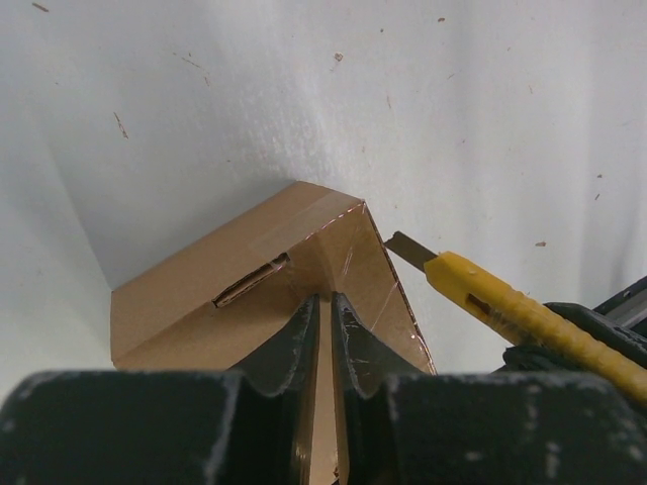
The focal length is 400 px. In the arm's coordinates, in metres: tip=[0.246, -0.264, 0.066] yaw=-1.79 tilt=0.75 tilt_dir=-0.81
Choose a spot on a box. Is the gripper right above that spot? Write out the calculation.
Box: pixel (212, 302)
Where the gripper would land: (322, 292)
Offset right in the image ≈ -0.040 m
Offset up in the image ≈ 0.004 m
Image right, in the arm's axes = (cos(yaw), sin(yaw)) = (cos(-1.79), sin(-1.79)) = (-0.217, -0.976)
Image up, in the arm's axes = (-sin(yaw), cos(yaw)) = (0.976, -0.217)
Move = offset right * image right + offset up * image up = -0.040 * (-0.217, -0.976) + 0.004 * (0.976, -0.217) = (0.013, 0.038) m
New position = tip + move = (0.246, -0.264) + (0.013, 0.038) = (0.259, -0.226) m
Length of the move = sqrt(0.013^2 + 0.038^2) = 0.040 m
Lined up (within 0.02 m)? 0.040 >= 0.02, so no
